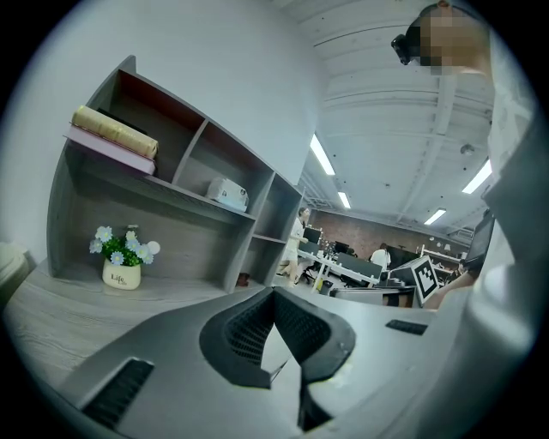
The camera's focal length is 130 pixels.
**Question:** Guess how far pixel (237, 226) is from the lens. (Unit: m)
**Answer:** Roughly 0.57 meters.

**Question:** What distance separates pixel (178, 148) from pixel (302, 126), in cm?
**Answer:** roughly 80 centimeters

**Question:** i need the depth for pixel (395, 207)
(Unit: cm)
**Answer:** About 326 centimeters from the camera.

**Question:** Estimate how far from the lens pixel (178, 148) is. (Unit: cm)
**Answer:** About 36 centimeters from the camera.

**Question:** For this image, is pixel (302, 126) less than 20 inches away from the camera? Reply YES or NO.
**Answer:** NO

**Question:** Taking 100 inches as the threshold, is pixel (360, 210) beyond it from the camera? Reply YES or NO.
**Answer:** YES

